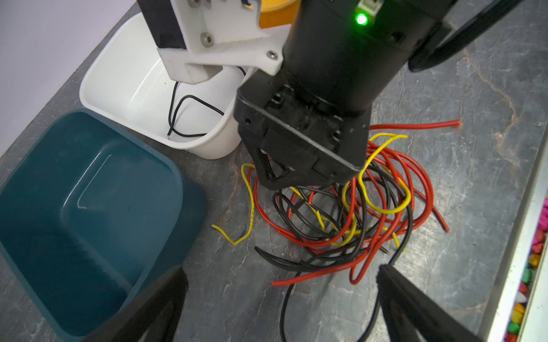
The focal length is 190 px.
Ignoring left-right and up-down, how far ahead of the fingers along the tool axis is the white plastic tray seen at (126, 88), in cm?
About 27.0 cm.

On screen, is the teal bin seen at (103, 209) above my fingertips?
Yes.

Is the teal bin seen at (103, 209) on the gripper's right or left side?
For the teal bin seen at (103, 209), it's left.

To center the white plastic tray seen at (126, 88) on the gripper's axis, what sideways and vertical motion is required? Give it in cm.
Move the gripper 23.7 cm left and 5.7 cm up.

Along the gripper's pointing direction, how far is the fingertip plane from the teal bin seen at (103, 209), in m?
0.158 m or so.

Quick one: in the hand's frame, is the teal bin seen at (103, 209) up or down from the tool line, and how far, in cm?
The up/down offset of the teal bin seen at (103, 209) from the tool axis, in the gripper's own frame, is 8.1 cm down.

